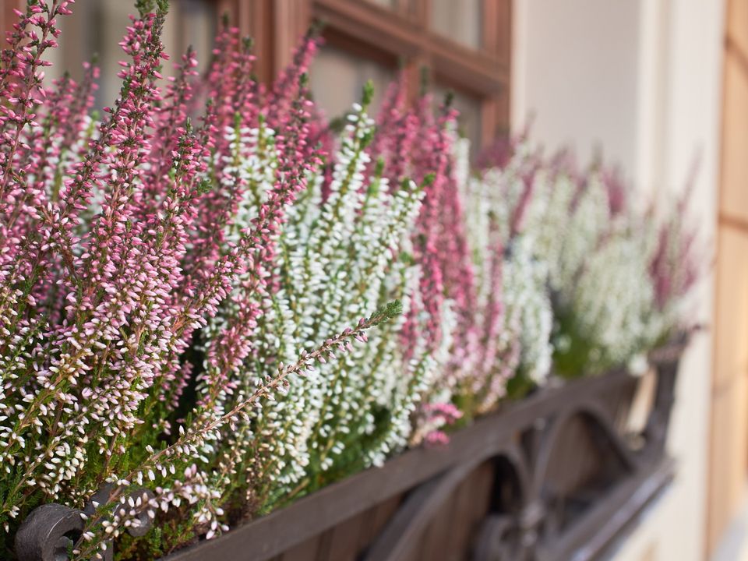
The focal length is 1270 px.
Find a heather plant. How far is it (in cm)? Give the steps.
Position in the image: (308, 305)
Opposite edges: (296, 496), (368, 89)
Apparent size = sqrt((368 - 296)**2 + (496 - 89)**2) = 413 px
Actual size ~ 24.5 cm
Depth = focal length * actual size / apparent size = 1270 * 24.5 / 413 = 75.3 cm
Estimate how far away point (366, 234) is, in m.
0.758
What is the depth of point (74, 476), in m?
0.648
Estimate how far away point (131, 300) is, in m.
0.629
